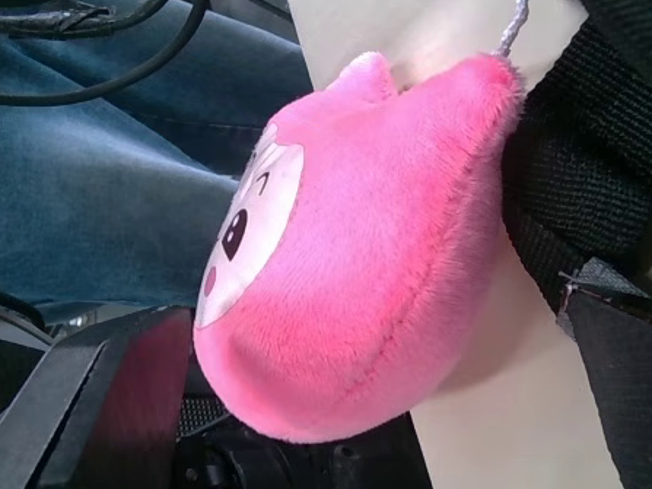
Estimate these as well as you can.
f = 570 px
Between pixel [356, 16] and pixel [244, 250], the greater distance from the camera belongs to pixel [356, 16].
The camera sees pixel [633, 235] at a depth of 102 mm.
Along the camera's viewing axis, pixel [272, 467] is 234 mm out.
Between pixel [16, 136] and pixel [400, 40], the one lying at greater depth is pixel [16, 136].
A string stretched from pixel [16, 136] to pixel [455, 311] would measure 466 mm.
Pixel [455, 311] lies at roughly 104 mm from the camera.
